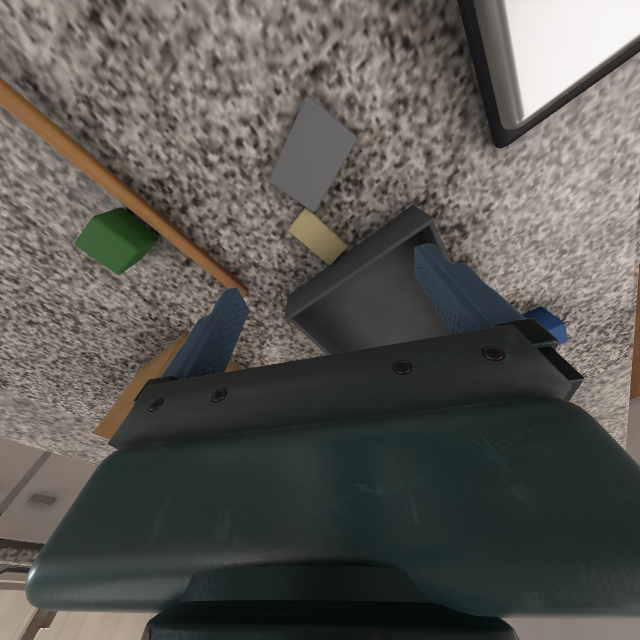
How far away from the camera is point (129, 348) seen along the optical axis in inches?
13.43

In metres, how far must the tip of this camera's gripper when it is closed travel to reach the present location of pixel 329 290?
0.09

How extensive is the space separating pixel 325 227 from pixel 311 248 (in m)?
0.03

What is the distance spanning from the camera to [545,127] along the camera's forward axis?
0.670 ft

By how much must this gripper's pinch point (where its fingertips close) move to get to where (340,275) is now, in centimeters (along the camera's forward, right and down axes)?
(8.6, 1.8, -2.0)

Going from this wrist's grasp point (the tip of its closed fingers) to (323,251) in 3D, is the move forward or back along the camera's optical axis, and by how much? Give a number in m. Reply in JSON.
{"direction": "forward", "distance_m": 0.107}

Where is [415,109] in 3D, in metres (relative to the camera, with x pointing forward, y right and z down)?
(0.194, 0.078, -0.173)

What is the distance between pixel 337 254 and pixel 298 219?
0.181 ft

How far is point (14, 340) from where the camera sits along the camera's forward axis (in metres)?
0.33

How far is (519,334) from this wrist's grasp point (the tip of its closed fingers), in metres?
0.11

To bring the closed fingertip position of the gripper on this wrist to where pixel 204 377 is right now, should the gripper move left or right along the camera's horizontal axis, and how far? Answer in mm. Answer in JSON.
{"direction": "left", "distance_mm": 39}

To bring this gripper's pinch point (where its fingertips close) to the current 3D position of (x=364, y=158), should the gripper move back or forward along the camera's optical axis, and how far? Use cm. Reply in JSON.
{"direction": "forward", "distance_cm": 6.2}

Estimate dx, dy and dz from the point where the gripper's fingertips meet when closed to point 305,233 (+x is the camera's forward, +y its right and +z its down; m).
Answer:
(0.095, -0.018, -0.065)

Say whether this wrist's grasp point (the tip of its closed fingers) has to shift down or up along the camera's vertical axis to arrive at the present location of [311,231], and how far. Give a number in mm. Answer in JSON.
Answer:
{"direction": "up", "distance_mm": 67}

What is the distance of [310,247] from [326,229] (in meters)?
0.03

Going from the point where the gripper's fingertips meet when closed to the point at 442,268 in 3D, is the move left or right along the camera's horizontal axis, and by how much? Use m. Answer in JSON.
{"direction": "right", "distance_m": 0.054}

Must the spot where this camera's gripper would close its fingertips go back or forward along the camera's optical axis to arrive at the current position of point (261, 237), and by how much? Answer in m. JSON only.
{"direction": "forward", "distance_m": 0.102}

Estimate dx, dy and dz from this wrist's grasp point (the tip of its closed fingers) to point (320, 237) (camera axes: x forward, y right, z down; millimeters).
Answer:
(98, -2, -62)

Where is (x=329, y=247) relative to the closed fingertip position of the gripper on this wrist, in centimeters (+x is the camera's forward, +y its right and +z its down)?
(10.5, 0.8, -5.4)

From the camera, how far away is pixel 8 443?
4.813ft
